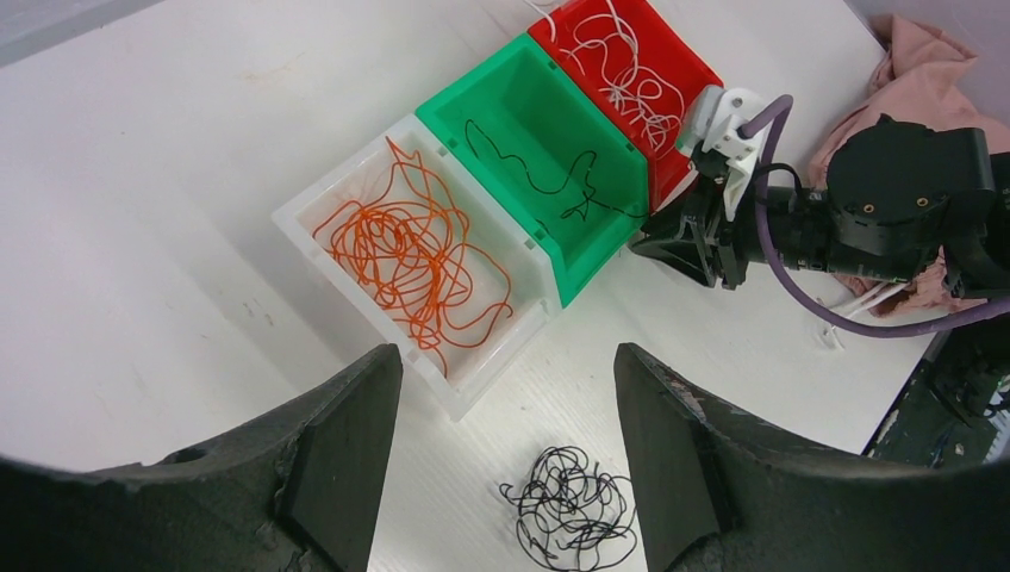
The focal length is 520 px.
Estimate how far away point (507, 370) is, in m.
0.42
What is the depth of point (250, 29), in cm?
42.3
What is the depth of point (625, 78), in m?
0.48
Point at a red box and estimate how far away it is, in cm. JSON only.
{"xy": [667, 56], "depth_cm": 46.3}
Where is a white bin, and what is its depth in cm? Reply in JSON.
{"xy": [499, 235], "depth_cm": 38.1}
